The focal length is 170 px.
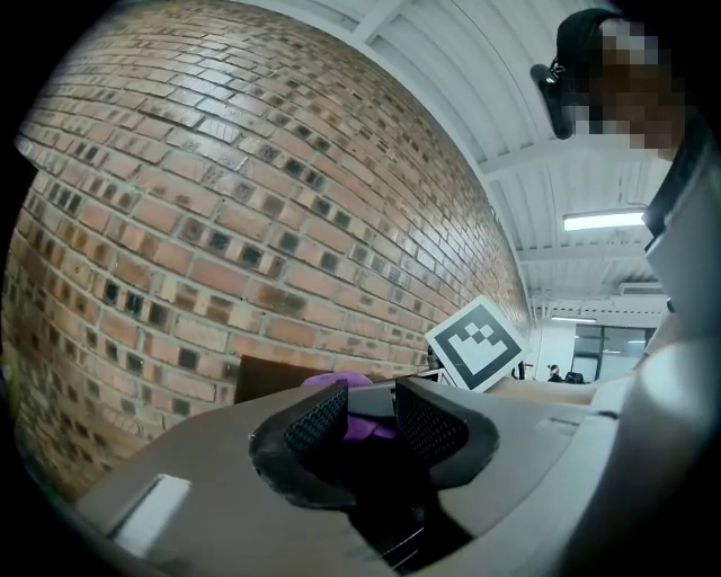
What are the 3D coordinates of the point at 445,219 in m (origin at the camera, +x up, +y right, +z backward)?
(0.332, 0.380, -0.728)

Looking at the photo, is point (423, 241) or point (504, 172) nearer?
point (423, 241)

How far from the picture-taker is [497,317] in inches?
4.76

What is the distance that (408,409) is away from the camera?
0.277ft

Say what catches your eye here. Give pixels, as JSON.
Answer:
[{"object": "cloth", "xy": [336, 378]}]

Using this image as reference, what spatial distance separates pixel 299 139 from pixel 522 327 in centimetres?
384.5

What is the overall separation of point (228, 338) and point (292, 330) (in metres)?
0.139

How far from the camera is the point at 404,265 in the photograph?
1.854 ft

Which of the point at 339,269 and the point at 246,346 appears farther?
the point at 339,269

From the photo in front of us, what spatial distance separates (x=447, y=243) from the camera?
0.733 meters

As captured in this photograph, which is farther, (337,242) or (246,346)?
(337,242)

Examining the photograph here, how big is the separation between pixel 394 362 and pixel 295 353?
332 mm

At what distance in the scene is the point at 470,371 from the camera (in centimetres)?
11.0

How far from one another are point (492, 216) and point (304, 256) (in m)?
1.636

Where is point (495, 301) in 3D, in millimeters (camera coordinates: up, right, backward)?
(-101, 1066, -1197)

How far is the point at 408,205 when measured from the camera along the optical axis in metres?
0.579

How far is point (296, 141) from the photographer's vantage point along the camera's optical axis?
1.140 feet

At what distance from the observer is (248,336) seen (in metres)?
0.309
